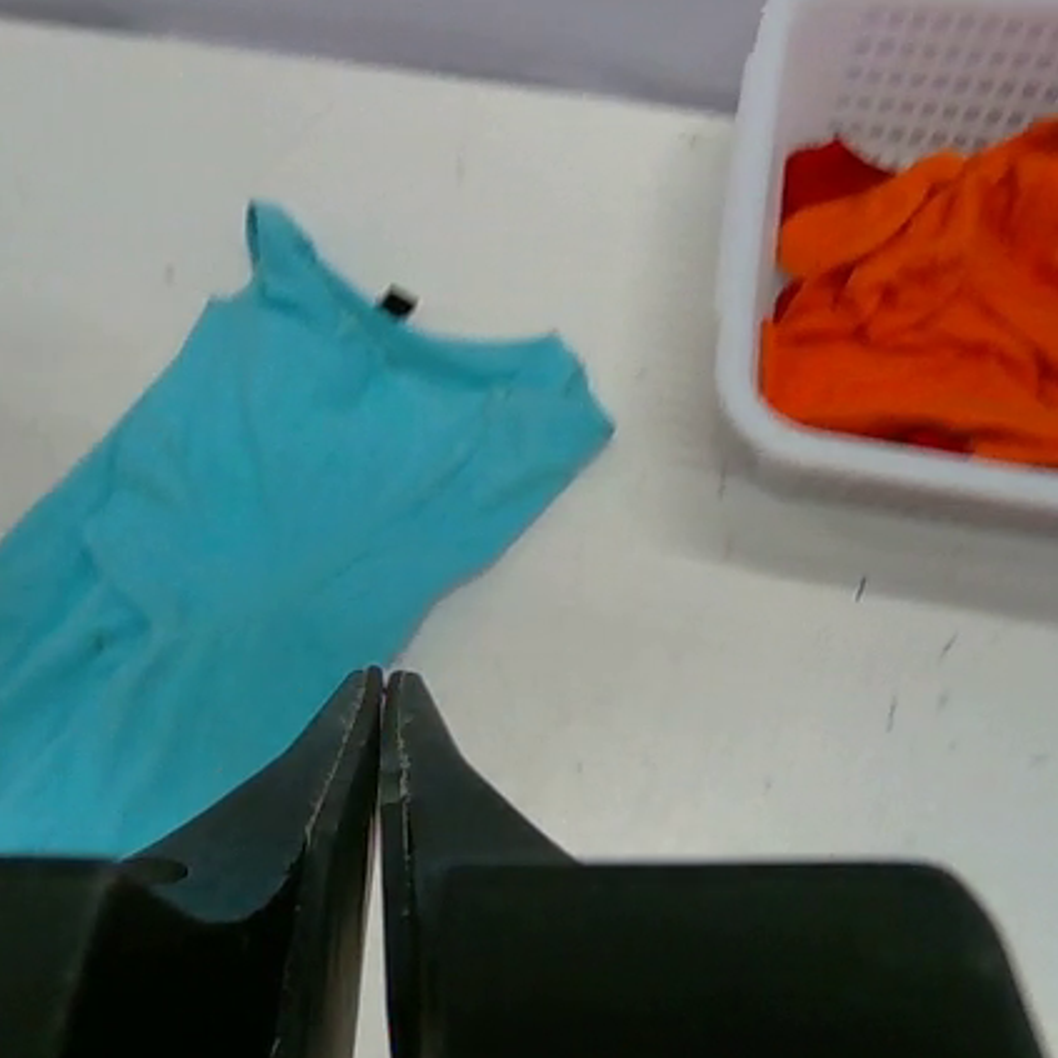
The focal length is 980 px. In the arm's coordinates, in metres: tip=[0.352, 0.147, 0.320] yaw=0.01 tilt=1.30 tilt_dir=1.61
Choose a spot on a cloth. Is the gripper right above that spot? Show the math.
Cloth: pixel (326, 466)
Where the gripper would land: (464, 902)
Gap right in the picture ≈ -0.066 m
Gap up in the picture ≈ 0.204 m
Picture right, in the arm's axes = (cos(yaw), sin(yaw)) = (cos(0.01), sin(0.01)) = (1.000, 0.010)
Picture up, in the arm's axes = (-sin(yaw), cos(yaw)) = (-0.010, 1.000)
Move = gap right × picture right + gap up × picture up = -0.066 × (1.000, 0.010) + 0.204 × (-0.010, 1.000) = (-0.068, 0.203) m
Target = tip + move = (0.352, 0.147) + (-0.068, 0.203) = (0.284, 0.350) m
Length of the move = √((-0.068)² + 0.203²) = 0.214 m
Lined up (within 0.02 m)? 0.214 ≥ 0.02, so no
